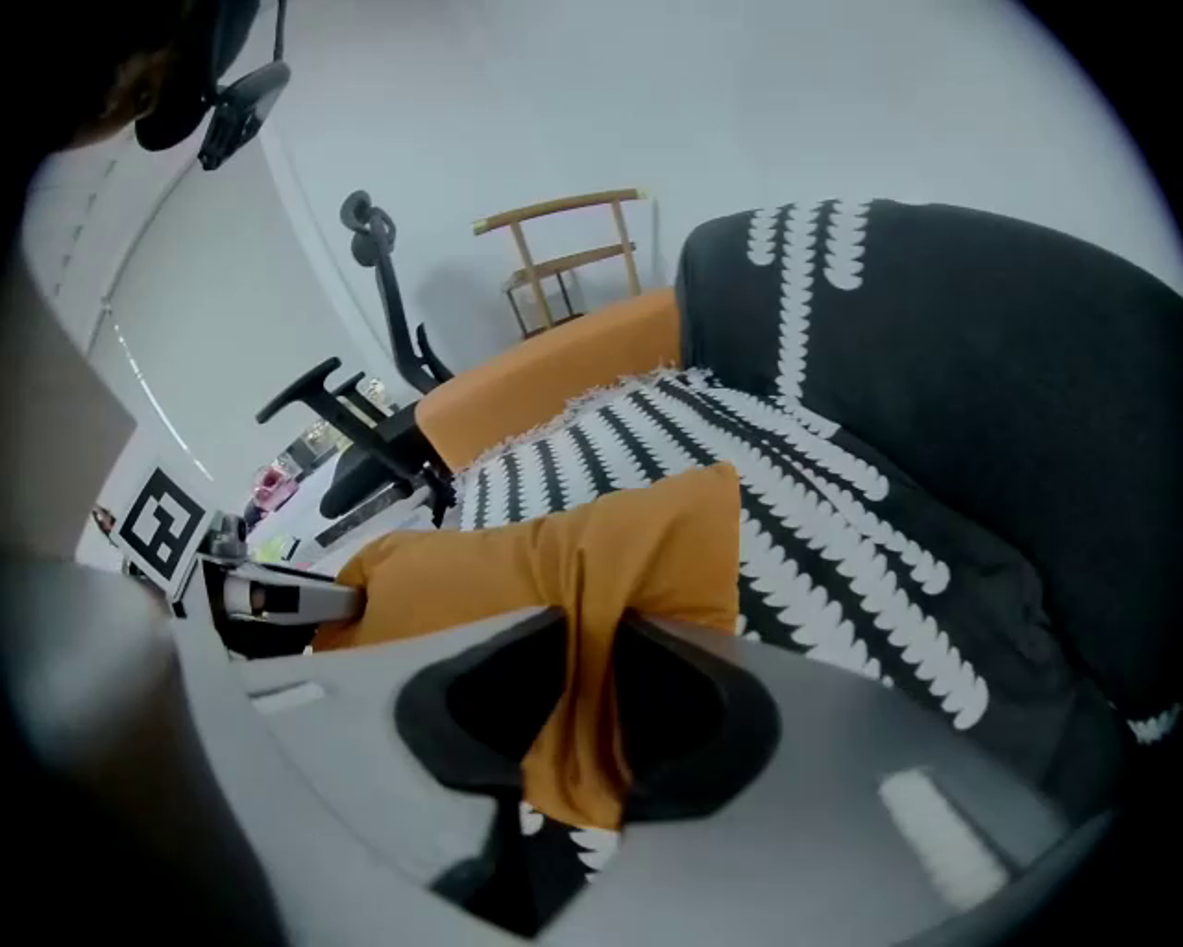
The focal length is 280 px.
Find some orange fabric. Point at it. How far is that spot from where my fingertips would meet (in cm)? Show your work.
Where the fingertips would meet: at (576, 609), depth ≈ 10.7 cm
Orange fabric: at (500, 400), depth ≈ 48.1 cm
Forward = object depth − fingertip depth = 48.1 − 10.7 = 37.4 cm
Right of the fingertips ≈ -16.1 cm
Down from the fingertips ≈ -18.9 cm
Total distance = √(forward² + right² + down²) = √(37.4² + (-16.1)² + (-18.9)²) = 44.9 cm
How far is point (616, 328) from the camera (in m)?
0.477
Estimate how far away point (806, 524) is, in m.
0.218
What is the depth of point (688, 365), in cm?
52.1
